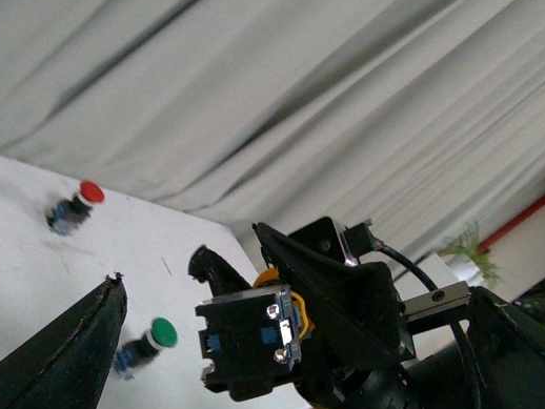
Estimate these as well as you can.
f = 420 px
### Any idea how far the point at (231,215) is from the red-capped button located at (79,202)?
~52 cm.

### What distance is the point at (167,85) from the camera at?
~58 cm.

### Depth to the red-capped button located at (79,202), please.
~54 cm.

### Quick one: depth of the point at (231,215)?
~103 cm.

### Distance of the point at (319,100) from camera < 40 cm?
No.

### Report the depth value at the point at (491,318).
~9 cm.

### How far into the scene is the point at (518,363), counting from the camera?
~9 cm.

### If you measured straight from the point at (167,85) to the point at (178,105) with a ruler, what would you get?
~6 cm.

